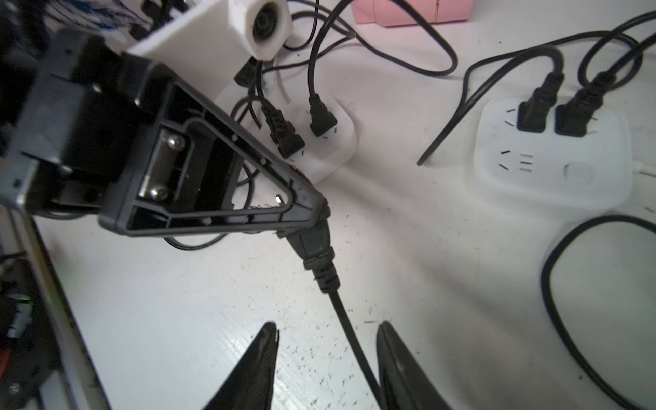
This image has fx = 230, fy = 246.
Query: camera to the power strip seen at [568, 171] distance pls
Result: 169 mm.
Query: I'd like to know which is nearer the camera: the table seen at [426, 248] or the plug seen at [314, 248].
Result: The plug.
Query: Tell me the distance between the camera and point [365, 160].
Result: 256 mm.
